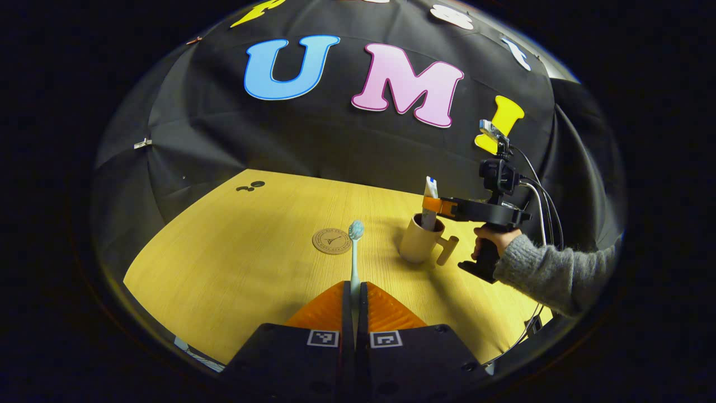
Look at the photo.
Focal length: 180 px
Give me the range from the camera to the cup at (417, 244). Roughly is fine.
About 14 in from the camera.

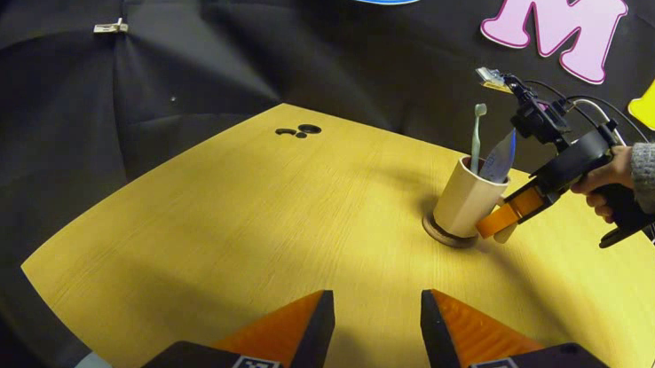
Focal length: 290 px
Give me the range from the camera to the yellow wooden desktop at (240, 233). Roughly is fine.
About 13 in from the camera.

